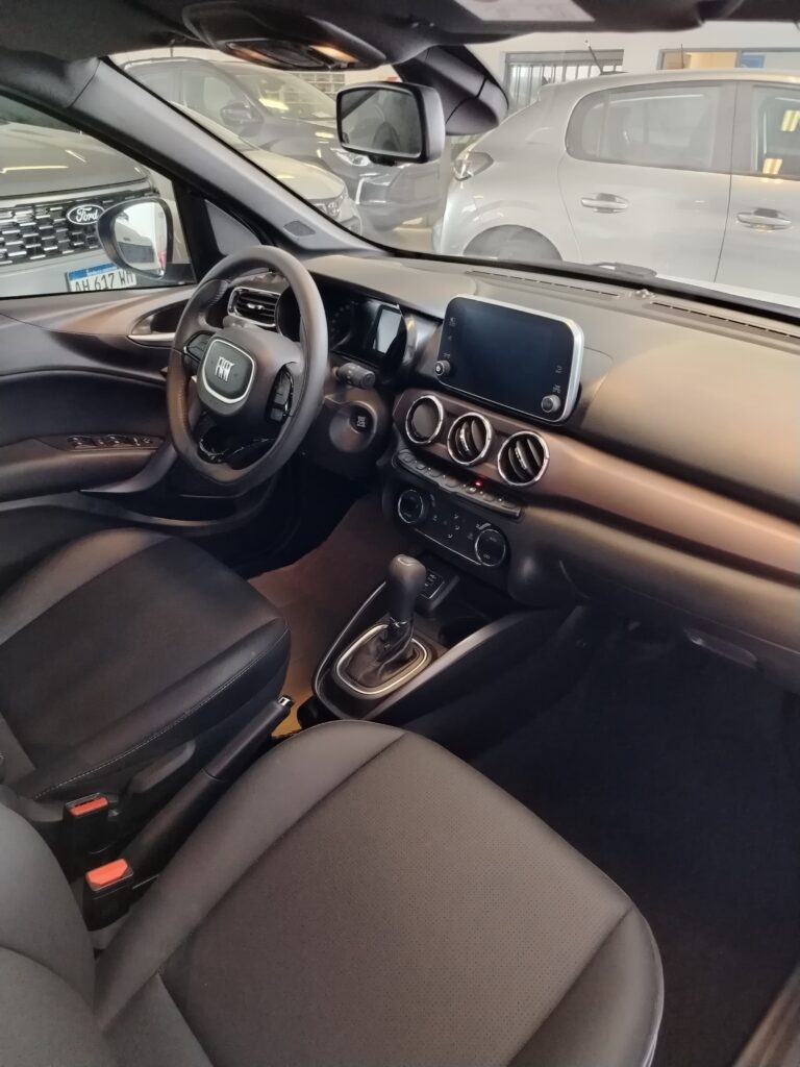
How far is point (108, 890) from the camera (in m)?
0.738
